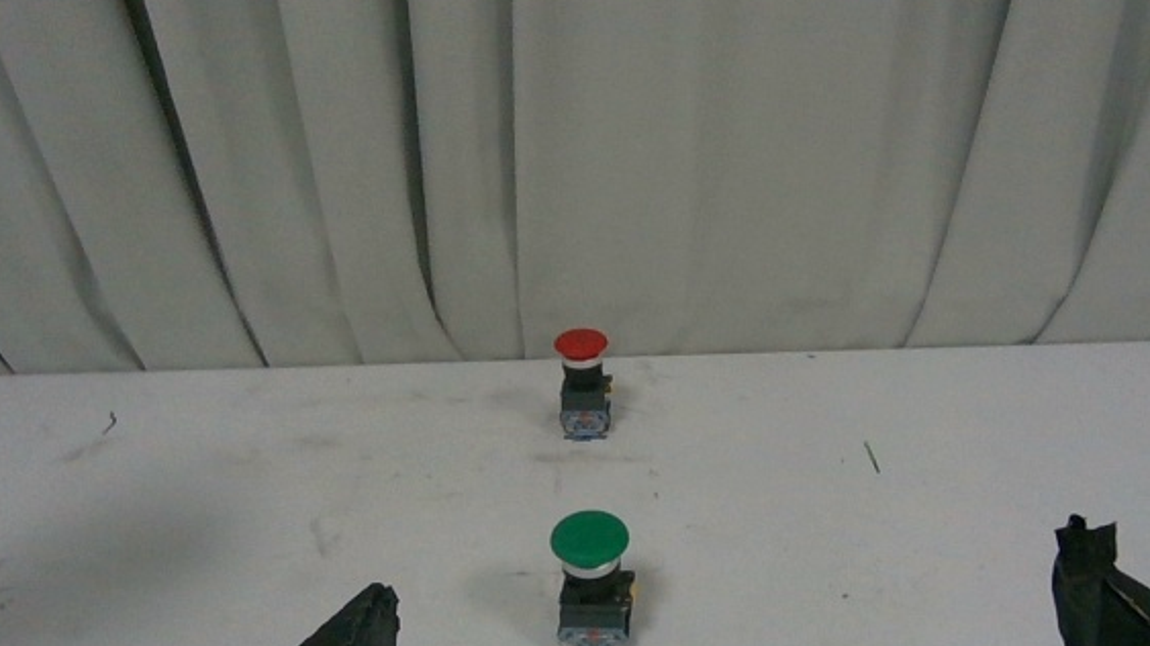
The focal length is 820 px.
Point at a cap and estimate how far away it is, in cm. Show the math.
Pixel: (587, 538)
Endpoints: (552, 544), (626, 544)
Size in the image = 626 - 552 = 74 px
Actual size ≈ 3.6 cm
Distance = focal length * actual size / size in the image = 820 * 3.6 / 74 = 39.9 cm
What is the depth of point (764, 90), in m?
0.573
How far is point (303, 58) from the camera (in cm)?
55.3
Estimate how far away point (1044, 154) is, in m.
0.594
